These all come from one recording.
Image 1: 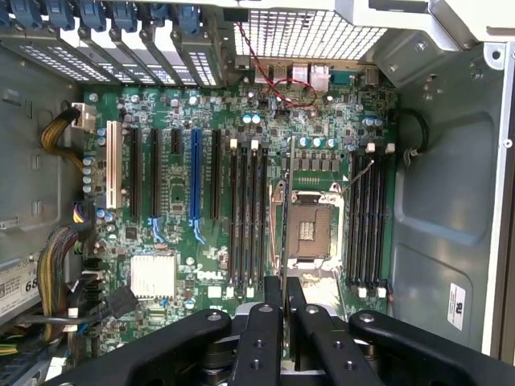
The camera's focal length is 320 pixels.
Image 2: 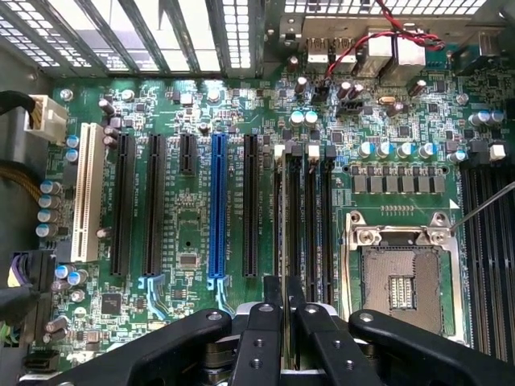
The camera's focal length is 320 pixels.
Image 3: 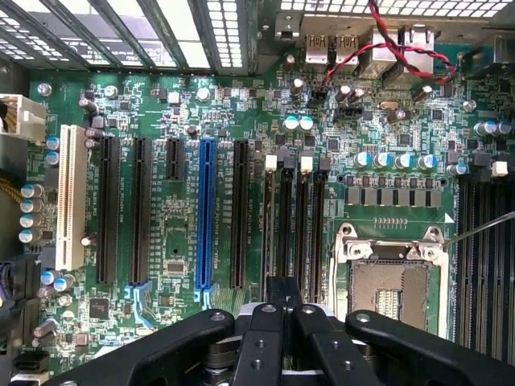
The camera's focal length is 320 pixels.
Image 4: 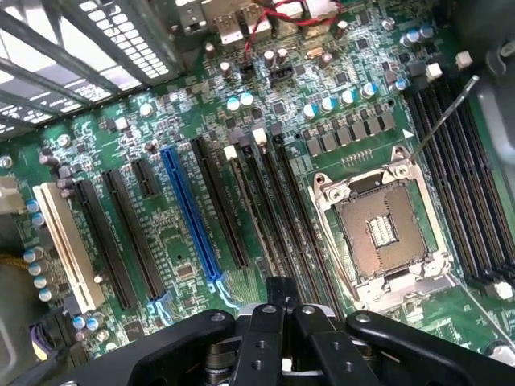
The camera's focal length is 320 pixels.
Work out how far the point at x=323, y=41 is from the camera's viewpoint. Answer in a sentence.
From the viewpoint of this photo, the point at x=323, y=41 is 20.8 cm away.
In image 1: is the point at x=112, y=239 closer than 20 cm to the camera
no
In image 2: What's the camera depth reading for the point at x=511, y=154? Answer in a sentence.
The range from the camera to the point at x=511, y=154 is 19.7 cm.
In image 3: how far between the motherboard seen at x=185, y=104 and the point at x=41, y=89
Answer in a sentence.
The direct distance between the motherboard seen at x=185, y=104 and the point at x=41, y=89 works out to 9.1 cm.
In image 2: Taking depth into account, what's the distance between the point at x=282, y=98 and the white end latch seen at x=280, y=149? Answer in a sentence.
The segment joining the point at x=282, y=98 and the white end latch seen at x=280, y=149 has a length of 4.5 cm.
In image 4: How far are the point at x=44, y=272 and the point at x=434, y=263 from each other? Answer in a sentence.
Between the point at x=44, y=272 and the point at x=434, y=263, the distance is 26.2 cm.
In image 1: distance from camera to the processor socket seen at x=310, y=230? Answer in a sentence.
The processor socket seen at x=310, y=230 has a depth from the camera of 33.1 cm.
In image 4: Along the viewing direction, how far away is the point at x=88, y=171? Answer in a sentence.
The camera sees the point at x=88, y=171 at a depth of 21.1 cm.
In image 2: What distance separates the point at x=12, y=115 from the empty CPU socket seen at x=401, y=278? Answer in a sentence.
The straight-line distance between the point at x=12, y=115 and the empty CPU socket seen at x=401, y=278 is 26.3 cm.
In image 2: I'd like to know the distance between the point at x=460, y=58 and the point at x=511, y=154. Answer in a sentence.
Measured point to point, the point at x=460, y=58 and the point at x=511, y=154 are 7.2 cm apart.
